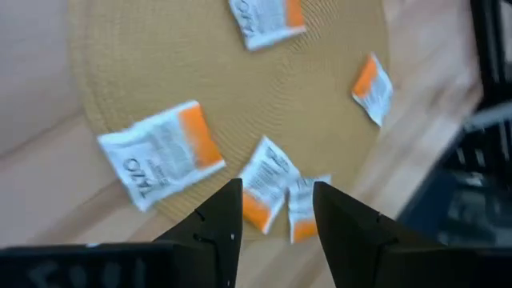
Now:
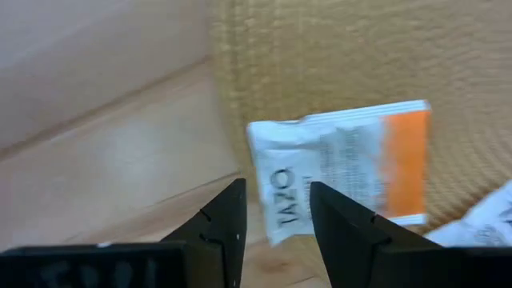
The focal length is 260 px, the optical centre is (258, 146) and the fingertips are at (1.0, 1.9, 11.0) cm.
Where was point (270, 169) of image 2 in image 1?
[121, 160]
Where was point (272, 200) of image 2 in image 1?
[130, 180]
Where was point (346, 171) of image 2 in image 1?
[170, 149]
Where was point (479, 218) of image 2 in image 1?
[257, 158]
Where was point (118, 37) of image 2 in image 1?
out of view
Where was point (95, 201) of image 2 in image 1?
out of view
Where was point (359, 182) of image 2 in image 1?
[180, 152]
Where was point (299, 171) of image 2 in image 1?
[141, 157]
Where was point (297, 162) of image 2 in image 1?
[137, 152]
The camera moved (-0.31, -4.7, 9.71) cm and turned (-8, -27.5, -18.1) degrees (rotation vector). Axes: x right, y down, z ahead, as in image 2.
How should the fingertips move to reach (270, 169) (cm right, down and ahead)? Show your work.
Match in image 1: (121, 160)
Lens distortion: small
With the camera's turn undone = (121, 160) rotated by (8, 27.5, 18.1) degrees = (262, 104)
Parallax in y = 104 - 169 = -65 px
Pixels from centre = 104 - 146 = -42 px
Depth = (focal length * move down - pixels from centre * move ahead) / parallax = (260 * (-4.7) - (-42) * 9.71) / (-65) = (-1222 - (-407.82)) / (-65) = -814.18 / (-65) = 12.5 cm
Right of the camera = (x - centre x) * depth / focal length = (270 - 258) * 12.5 / 260 = 0.6 cm
Down from the camera = (y - centre y) * depth / focal length = (169 - 146) * 12.5 / 260 = 1.1 cm
From the fingertips = (right, down, depth) - fingertips = (0.6, 1.1, 12.5) - (1.0, 1.9, 11.0) = (-0.4, -0.8, 1.5) cm
Between the fingers? no
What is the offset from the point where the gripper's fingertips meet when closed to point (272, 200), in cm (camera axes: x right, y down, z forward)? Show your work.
Match in image 1: (130, 180)
Lens distortion: small
With the camera's turn undone = (130, 180) rotated by (8, 27.5, 18.1) degrees = (264, 123)
Parallax in y = 123 - 200 = -77 px
Pixels from centre = 123 - 146 = -23 px
Depth = (focal length * move down - pixels from centre * move ahead) / parallax = (260 * (-4.7) - (-23) * 9.71) / (-77) = (-1222 - (-223.33)) / (-77) = -998.67 / (-77) = 13.0 cm
Right of the camera = (x - centre x) * depth / focal length = (272 - 258) * 13.0 / 260 = 0.7 cm
Down from the camera = (y - centre y) * depth / focal length = (200 - 146) * 13.0 / 260 = 2.7 cm
From the fingertips = (right, down, depth) - fingertips = (0.7, 2.7, 13.0) - (1.0, 1.9, 11.0) = (-0.3, 0.8, 2.0) cm
Between the fingers? no
